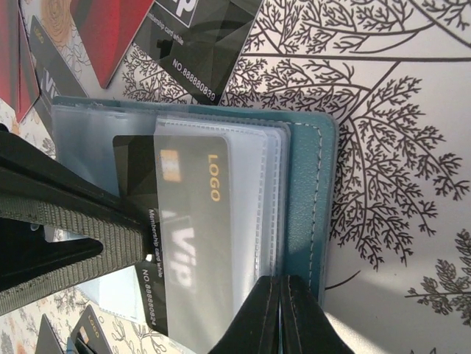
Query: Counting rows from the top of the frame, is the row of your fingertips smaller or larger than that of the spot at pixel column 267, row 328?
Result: The row number is smaller for the fingertips.
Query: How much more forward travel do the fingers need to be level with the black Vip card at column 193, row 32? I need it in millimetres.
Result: 53 millimetres forward.
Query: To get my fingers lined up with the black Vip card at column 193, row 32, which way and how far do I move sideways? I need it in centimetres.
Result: Maybe 3 centimetres to the left.
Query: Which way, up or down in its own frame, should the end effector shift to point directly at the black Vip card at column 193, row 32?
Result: Go up.
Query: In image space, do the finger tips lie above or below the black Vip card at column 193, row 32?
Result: In the 2D image, the finger tips are below the black Vip card at column 193, row 32.
